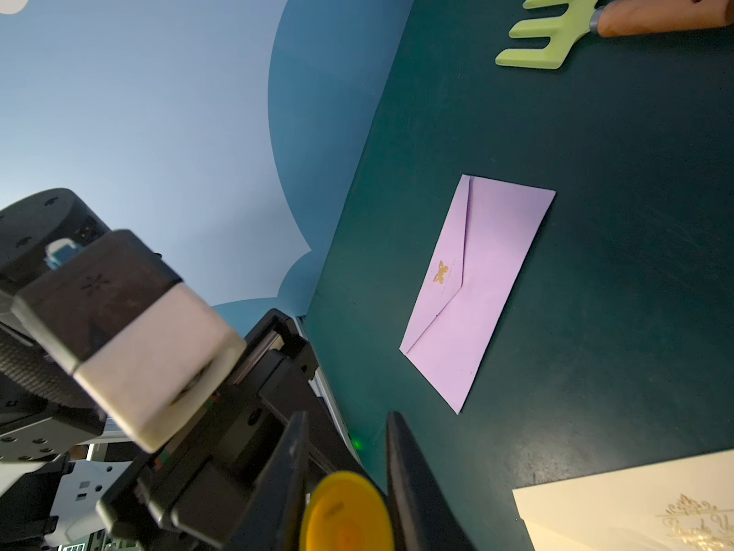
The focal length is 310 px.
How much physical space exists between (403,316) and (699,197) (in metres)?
0.282

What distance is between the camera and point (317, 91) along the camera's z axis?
524 millimetres

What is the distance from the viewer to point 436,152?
0.420 metres

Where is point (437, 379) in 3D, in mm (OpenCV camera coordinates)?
(77, 106, 360)

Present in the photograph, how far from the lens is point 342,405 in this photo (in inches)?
20.16

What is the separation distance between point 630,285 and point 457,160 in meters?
0.216

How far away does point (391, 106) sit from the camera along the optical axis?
0.531m

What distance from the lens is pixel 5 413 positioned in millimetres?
156

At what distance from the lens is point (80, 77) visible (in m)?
0.383

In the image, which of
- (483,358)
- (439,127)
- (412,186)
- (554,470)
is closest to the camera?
(554,470)

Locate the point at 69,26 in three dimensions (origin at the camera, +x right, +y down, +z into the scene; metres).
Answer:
(-0.399, -0.311, 0.357)

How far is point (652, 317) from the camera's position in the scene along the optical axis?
0.226 m

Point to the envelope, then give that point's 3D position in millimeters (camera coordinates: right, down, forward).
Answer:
(588, 505), at (152, 148, 239)

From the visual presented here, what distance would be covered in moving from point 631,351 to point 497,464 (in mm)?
141

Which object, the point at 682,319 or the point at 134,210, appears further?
the point at 134,210

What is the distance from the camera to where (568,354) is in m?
0.262

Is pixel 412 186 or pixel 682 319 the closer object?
pixel 682 319

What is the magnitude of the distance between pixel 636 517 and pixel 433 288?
22.7cm
